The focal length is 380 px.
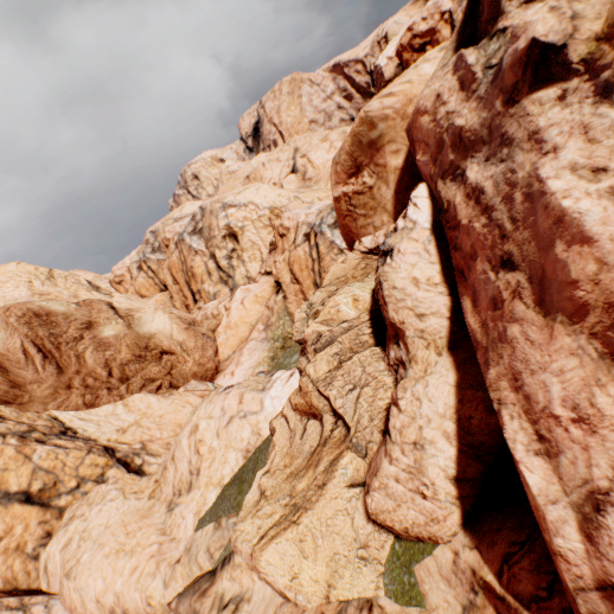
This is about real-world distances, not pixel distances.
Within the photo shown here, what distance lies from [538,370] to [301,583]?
18.2 feet

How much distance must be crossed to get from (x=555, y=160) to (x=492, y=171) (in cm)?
100

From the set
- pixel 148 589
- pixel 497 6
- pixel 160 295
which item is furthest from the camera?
pixel 160 295

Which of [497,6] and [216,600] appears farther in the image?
[216,600]

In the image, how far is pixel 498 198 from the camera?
4.37m

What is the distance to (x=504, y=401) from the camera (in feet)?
12.8

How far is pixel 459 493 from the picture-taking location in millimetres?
5106

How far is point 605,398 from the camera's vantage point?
305cm

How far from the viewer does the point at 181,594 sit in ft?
28.4

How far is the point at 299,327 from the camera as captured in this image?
9.15 m

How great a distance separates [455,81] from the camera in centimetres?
557

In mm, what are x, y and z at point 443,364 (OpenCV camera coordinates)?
(1970, 818, 5543)

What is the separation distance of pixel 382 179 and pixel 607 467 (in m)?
6.77

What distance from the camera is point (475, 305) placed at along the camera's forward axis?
4796mm

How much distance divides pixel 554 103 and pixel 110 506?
1573 cm

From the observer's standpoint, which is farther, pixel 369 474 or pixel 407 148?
pixel 407 148

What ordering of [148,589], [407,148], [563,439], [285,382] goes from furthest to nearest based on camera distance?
1. [285,382]
2. [148,589]
3. [407,148]
4. [563,439]

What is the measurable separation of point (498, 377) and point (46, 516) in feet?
56.6

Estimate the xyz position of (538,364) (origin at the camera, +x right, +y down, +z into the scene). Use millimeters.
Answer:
(2148, 526, 3586)

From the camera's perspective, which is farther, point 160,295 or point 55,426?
point 160,295

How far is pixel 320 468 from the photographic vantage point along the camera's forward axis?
7.14 m

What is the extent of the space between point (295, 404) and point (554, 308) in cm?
596

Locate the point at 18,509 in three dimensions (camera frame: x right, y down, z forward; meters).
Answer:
(-10.62, 7.41, 13.91)
